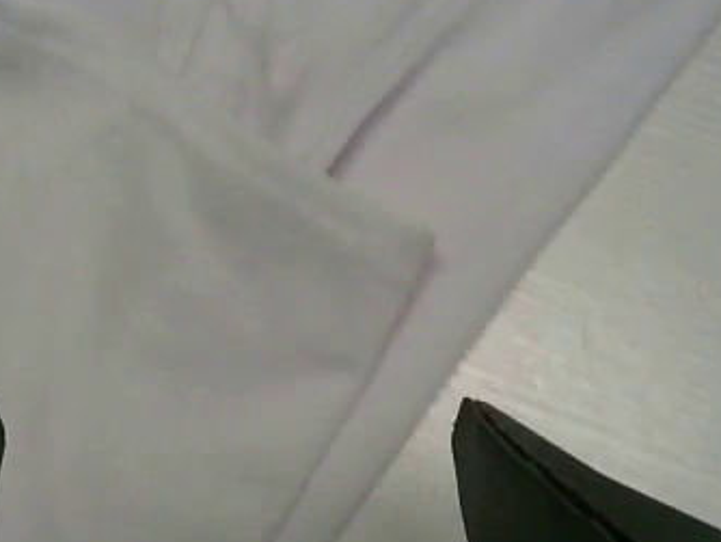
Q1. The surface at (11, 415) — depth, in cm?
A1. 27.1 centimeters

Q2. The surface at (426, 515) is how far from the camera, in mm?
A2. 250 millimeters

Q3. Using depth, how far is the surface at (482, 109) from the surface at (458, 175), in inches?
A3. 0.9 inches

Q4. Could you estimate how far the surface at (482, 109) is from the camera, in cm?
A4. 27.6 centimeters

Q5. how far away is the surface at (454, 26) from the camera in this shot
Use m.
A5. 0.284 meters

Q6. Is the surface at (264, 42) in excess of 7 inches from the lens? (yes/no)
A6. yes

